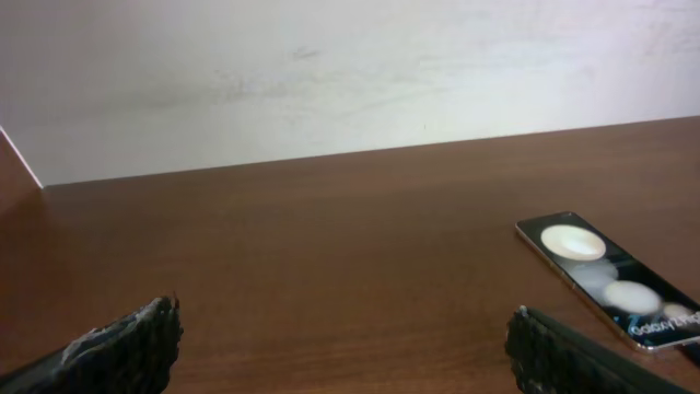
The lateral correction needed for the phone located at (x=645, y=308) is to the right.
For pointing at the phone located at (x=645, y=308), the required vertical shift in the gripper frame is down.
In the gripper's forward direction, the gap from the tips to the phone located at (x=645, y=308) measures 144 millimeters.
